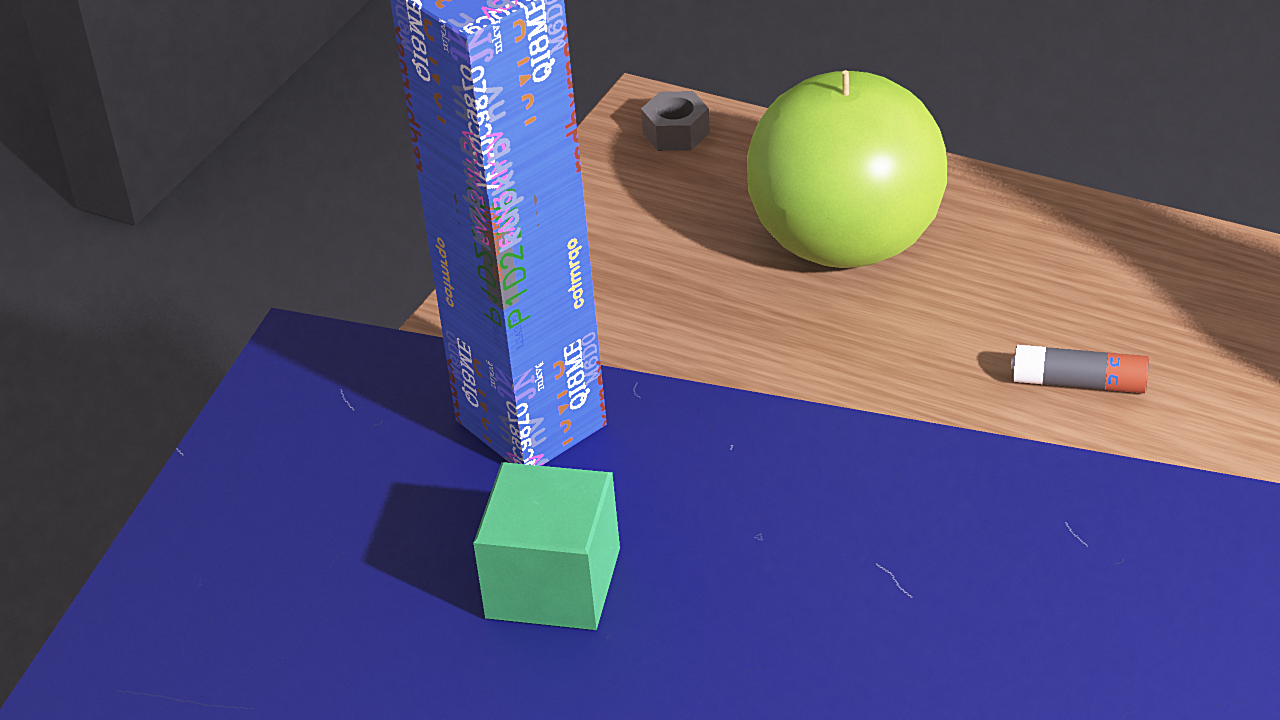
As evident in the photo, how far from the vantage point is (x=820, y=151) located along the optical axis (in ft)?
3.099

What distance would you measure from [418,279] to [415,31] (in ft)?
4.322

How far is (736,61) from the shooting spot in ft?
7.666

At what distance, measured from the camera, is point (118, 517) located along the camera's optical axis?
1.919 meters

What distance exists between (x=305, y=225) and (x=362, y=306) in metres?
0.133

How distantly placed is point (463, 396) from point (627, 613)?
0.383 feet

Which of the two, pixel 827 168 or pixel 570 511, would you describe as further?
pixel 827 168

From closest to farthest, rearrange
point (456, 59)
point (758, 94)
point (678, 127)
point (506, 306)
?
point (456, 59) → point (506, 306) → point (678, 127) → point (758, 94)

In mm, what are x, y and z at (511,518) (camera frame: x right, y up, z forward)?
(-44, -55, 838)

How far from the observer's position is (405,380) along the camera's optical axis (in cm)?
95.7

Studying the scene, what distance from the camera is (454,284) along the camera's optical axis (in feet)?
2.881

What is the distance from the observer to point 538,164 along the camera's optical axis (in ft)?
2.733

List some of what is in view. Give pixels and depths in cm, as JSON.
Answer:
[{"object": "block", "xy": [547, 545], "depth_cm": 82.7}, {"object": "nut", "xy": [675, 120], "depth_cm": 105.5}]

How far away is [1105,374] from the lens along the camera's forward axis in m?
0.919

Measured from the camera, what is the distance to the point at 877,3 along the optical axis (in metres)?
2.396

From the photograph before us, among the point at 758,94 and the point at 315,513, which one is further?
the point at 758,94

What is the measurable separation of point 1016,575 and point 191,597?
0.294m

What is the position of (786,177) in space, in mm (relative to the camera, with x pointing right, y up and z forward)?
(57, 71, 952)
